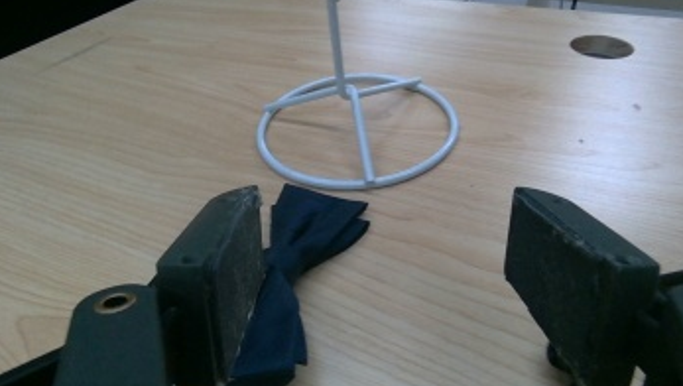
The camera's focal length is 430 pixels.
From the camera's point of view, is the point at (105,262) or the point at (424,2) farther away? The point at (424,2) is further away.
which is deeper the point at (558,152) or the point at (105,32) The more distant is the point at (105,32).
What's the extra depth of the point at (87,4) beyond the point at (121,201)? It's 78.8 cm deeper.
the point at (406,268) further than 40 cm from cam No
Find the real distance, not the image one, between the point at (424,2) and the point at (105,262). Roughly 41.1 cm in a straight line.
